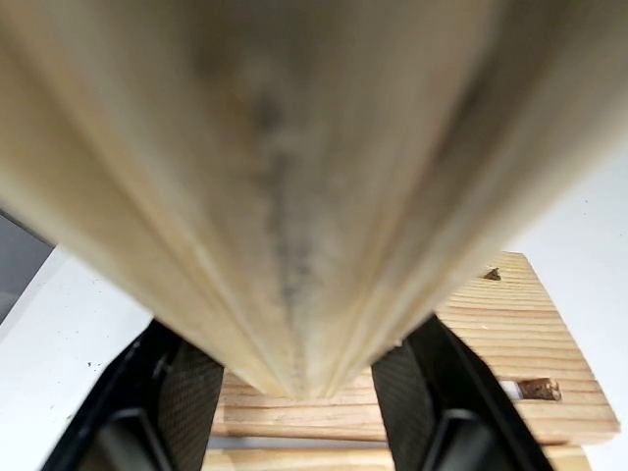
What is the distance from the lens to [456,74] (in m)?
0.040

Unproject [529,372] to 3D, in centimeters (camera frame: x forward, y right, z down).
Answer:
(15.1, 11.2, 6.1)

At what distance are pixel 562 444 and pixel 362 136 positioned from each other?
0.589ft

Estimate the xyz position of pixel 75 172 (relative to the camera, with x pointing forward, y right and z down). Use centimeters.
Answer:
(4.3, -3.4, -1.2)

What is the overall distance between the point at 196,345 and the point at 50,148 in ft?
0.156

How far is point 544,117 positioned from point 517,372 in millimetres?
151

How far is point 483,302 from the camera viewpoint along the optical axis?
0.569ft

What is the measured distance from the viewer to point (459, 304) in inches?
6.75

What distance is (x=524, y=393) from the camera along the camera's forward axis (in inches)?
5.78

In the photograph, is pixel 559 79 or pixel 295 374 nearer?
pixel 559 79

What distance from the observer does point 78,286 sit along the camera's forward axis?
8.21 inches

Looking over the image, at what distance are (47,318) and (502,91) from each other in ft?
0.844

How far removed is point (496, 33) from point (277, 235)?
0.135ft

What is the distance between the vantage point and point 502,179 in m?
0.050

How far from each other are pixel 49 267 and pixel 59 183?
0.759 ft

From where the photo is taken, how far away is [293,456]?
0.119m

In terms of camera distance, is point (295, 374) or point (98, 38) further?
point (295, 374)

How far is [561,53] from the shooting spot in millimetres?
39

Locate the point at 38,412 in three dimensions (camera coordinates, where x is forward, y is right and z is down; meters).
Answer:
(0.158, -0.146, 0.086)

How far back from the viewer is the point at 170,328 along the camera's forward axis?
0.219 feet
